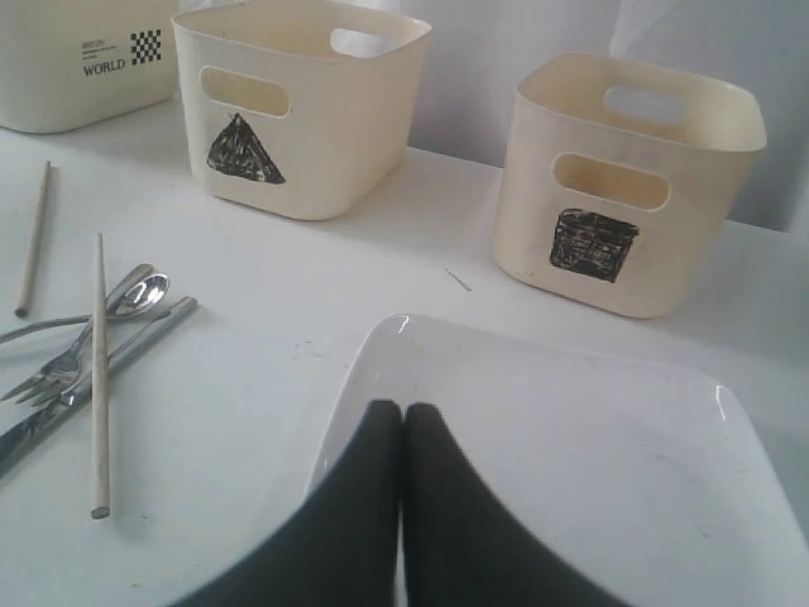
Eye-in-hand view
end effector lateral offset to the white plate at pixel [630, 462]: 133 mm to the right.
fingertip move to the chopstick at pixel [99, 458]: 150 mm to the left, then 124 mm down, then 163 mm forward.
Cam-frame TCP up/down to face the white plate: Down.
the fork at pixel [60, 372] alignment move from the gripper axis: 194 mm to the left, then 107 mm down.
